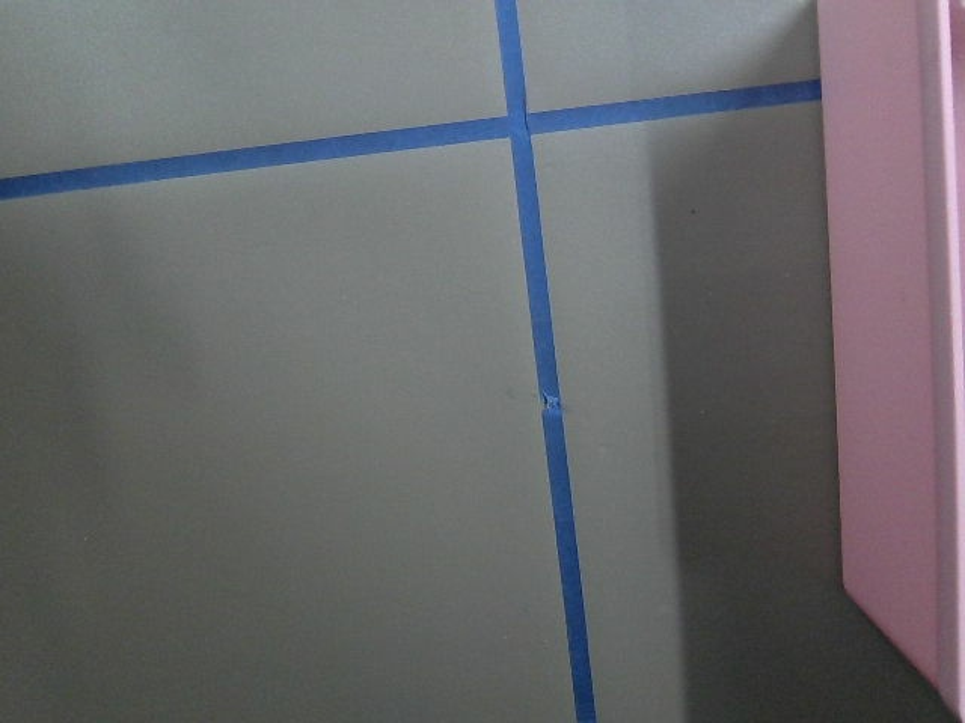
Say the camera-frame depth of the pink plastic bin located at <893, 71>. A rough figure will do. about 26 cm
